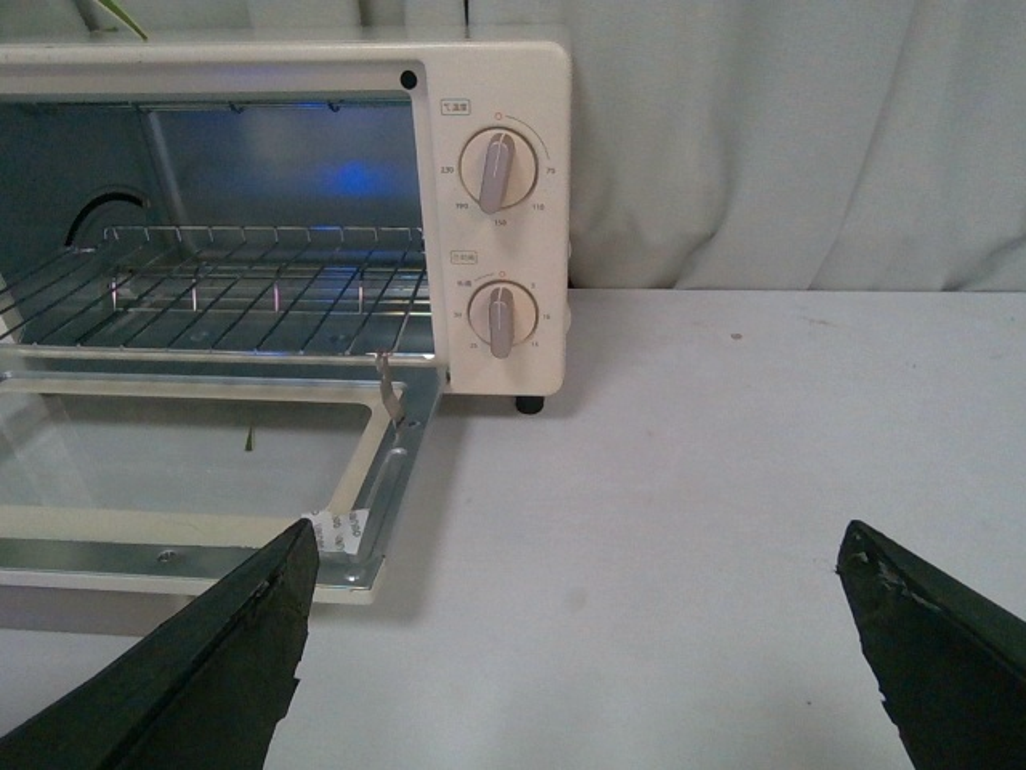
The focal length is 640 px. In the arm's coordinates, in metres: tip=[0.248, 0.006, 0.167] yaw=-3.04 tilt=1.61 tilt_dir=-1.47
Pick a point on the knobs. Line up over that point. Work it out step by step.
Knobs: at (500, 318)
Spot straight below the gripper: below the image
Error right in the image ≈ -0.017 m
Error up in the image ≈ 0.218 m
Image right, in the arm's axes = (cos(yaw), sin(yaw)) = (cos(-3.04), sin(-3.04)) = (-0.995, -0.101)
Image up, in the arm's axes = (-sin(yaw), cos(yaw)) = (0.101, -0.995)
Move = error right * image right + error up * image up = -0.017 * (-0.995, -0.101) + 0.218 * (0.101, -0.995) = (0.039, -0.215) m
Goal = tip + move = (0.248, 0.006) + (0.039, -0.215) = (0.287, -0.209) m
Length of the move = sqrt(0.039^2 + (-0.215)^2) = 0.219 m
Lined up to begin with (within 0.02 m)? 0.219 >= 0.02, so no
